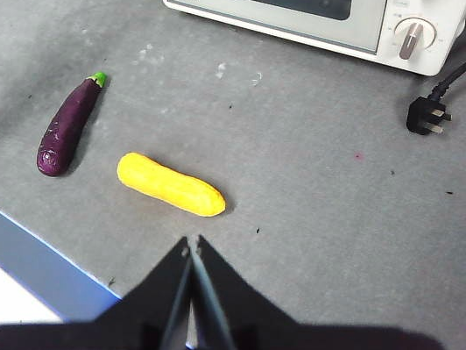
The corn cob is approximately 3.6 centimetres in width.
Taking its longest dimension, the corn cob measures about 12.9 centimetres.
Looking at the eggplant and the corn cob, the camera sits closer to the corn cob.
